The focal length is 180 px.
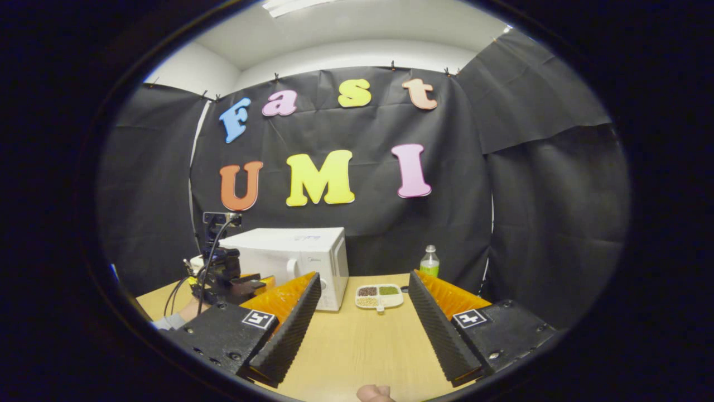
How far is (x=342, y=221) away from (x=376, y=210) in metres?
0.183

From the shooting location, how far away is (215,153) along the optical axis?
755 millimetres

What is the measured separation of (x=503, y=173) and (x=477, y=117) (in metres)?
0.422

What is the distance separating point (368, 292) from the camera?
597 millimetres

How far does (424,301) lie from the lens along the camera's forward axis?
101mm

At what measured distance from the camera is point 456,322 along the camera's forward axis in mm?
62

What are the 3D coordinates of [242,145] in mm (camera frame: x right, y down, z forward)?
(-641, -376, 797)

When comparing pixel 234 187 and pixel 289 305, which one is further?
pixel 234 187

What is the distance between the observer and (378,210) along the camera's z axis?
86.7 centimetres

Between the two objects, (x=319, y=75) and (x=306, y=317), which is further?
(x=319, y=75)

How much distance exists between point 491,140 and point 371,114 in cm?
68.1

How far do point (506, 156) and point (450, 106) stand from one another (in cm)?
46.6

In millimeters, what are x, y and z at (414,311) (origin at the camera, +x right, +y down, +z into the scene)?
(180, 382, 455)

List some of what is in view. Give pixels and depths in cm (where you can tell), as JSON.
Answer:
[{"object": "sleeve", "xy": [167, 321]}, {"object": "microwave", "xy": [290, 259], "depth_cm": 45.1}, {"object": "tray", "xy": [379, 296], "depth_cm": 56.3}]

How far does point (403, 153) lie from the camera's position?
33.62 inches

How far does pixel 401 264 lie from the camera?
0.856 m

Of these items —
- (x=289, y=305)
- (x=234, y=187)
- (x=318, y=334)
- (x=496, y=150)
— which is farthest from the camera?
(x=234, y=187)

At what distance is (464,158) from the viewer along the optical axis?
81.3cm
